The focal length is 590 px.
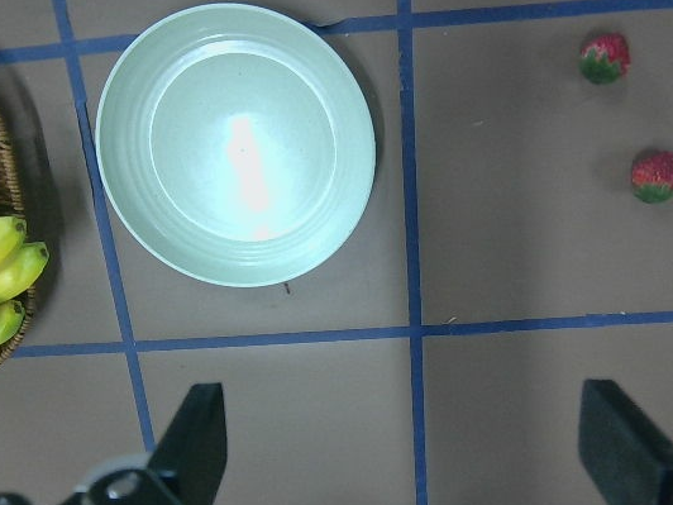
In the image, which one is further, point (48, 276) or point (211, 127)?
point (48, 276)

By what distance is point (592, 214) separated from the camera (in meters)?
0.442

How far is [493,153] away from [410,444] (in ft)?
0.856

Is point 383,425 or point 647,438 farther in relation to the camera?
point 383,425

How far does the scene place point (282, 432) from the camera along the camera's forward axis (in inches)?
20.47

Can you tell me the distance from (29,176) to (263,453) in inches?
11.75

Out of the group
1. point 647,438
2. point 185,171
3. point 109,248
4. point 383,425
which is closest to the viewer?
point 647,438

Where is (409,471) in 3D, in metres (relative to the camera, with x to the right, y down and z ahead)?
(0.065, 0.195, 0.526)

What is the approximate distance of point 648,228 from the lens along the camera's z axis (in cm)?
44.3

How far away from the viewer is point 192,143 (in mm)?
435

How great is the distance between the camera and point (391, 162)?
1.437 ft

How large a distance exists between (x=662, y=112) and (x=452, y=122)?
15.1cm

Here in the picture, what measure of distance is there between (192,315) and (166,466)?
38.7cm

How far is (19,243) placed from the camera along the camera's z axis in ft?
1.281

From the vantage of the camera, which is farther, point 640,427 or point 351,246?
point 351,246

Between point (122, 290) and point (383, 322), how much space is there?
0.698ft

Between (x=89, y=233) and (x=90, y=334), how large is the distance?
89 mm

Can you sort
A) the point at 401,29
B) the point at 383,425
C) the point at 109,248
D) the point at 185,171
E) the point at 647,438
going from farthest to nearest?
the point at 383,425 → the point at 109,248 → the point at 185,171 → the point at 401,29 → the point at 647,438

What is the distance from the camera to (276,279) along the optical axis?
0.446 metres

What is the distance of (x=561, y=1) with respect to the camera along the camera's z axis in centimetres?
39.6

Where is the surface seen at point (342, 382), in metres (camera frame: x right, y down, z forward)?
(0.005, 0.110, 0.501)

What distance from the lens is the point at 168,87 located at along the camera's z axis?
16.58 inches

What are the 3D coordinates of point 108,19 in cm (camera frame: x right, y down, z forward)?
(-15.9, -16.3, 41.7)
